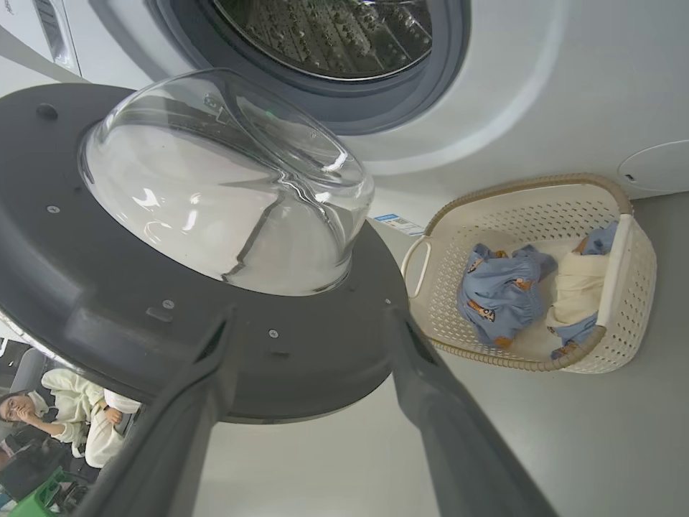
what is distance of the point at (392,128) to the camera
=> The camera is 45.6 centimetres from the point at (392,128).
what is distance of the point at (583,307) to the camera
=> The camera is 40.1 centimetres from the point at (583,307).
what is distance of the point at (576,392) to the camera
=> The camera is 45.4 centimetres from the point at (576,392).
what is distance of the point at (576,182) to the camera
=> The camera is 41.5 centimetres from the point at (576,182).
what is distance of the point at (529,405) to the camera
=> The camera is 49.2 centimetres from the point at (529,405).
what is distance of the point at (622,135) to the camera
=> The camera is 34.4 centimetres from the point at (622,135).
